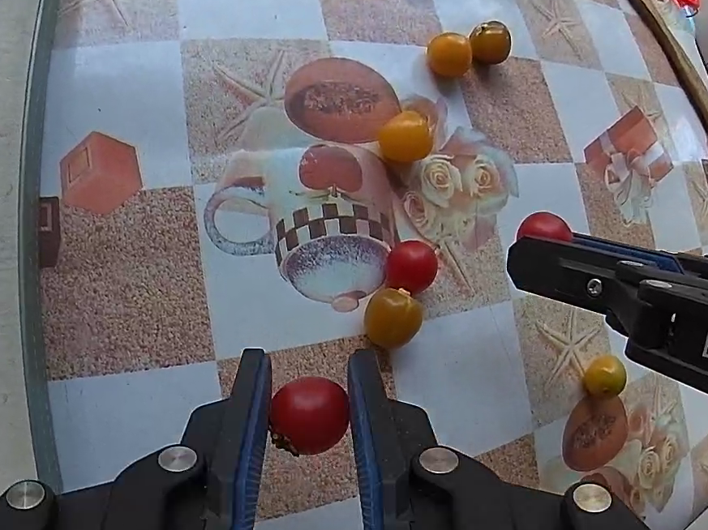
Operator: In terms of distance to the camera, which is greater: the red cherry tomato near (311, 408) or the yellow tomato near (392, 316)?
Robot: The yellow tomato, it's more distant.
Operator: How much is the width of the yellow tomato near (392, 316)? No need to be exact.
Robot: Around 2 cm across.
